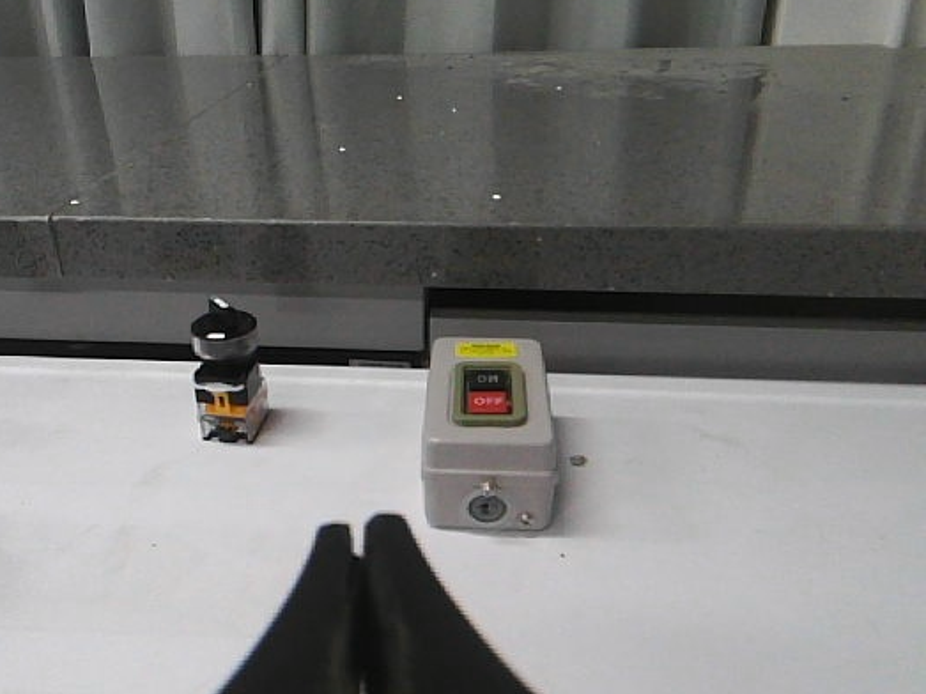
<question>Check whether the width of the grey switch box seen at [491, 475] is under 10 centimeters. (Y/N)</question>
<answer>Y</answer>
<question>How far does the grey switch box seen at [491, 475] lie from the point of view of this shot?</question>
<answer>37.9 centimeters.</answer>
